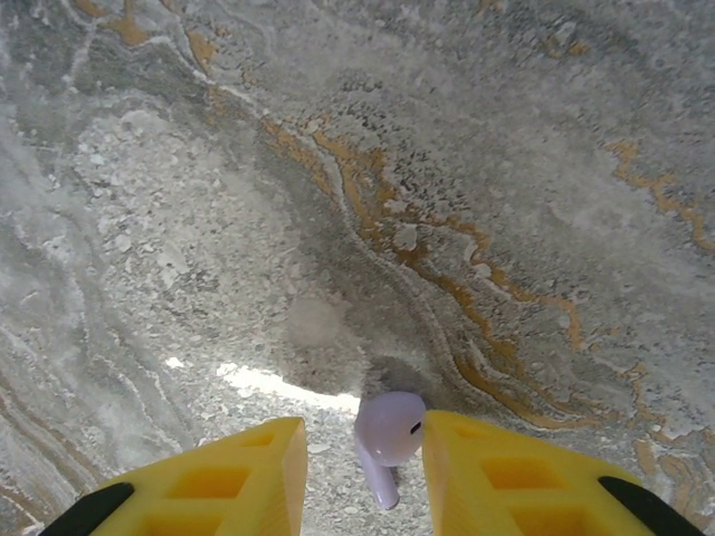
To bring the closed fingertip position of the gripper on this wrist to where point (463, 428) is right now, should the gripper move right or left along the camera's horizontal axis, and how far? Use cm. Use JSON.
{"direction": "right", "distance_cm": 1.8}

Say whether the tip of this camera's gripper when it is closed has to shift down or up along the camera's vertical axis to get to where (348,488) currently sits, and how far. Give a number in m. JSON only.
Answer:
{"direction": "down", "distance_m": 0.022}

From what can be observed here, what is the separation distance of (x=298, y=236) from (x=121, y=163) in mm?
42

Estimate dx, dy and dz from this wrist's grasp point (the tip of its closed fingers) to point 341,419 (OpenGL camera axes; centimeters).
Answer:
(-0.5, -0.1, -1.3)

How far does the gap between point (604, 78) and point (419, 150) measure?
3.5 cm

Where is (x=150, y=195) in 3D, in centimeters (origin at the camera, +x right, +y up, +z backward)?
(-4.6, 1.6, -9.6)

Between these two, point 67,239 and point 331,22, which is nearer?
point 331,22

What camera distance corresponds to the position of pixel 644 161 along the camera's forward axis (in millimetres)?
80

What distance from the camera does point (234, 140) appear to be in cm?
9.0

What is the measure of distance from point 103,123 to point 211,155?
0.025 m

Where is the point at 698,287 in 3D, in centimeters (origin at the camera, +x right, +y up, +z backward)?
(6.7, -0.4, -8.5)

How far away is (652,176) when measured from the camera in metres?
0.081

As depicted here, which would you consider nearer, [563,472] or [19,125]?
[563,472]

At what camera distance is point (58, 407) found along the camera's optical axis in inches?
4.65

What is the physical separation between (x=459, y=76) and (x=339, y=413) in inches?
3.11

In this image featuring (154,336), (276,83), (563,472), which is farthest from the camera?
(154,336)

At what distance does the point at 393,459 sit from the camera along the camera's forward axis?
98 millimetres

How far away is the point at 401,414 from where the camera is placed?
9.7 centimetres

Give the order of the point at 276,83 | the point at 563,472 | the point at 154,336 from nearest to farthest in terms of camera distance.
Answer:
the point at 563,472
the point at 276,83
the point at 154,336

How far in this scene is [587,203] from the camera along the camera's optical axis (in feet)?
0.275

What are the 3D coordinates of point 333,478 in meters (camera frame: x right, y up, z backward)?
(-0.007, -0.054, -0.112)

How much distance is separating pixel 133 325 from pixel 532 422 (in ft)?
0.321

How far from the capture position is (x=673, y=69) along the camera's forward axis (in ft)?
0.247

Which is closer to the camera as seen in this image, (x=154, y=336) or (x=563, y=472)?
(x=563, y=472)

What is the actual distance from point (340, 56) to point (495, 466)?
78 mm

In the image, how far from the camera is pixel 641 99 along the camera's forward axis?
0.254ft

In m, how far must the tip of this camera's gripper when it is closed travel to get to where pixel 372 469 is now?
0.017
